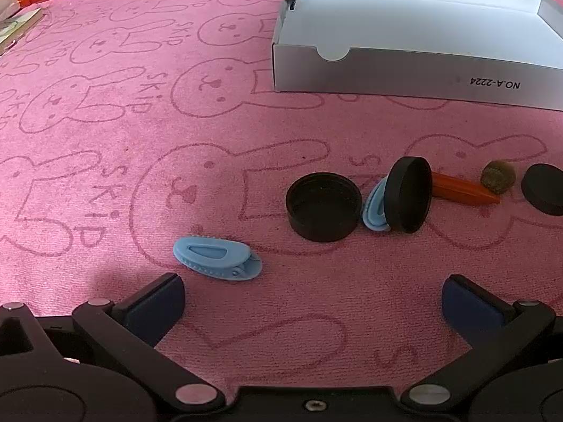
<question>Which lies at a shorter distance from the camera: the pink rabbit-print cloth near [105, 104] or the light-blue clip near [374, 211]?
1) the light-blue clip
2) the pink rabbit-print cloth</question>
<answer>1</answer>
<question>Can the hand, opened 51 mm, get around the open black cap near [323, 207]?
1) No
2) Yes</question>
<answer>2</answer>
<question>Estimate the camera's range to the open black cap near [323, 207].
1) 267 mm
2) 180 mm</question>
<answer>2</answer>
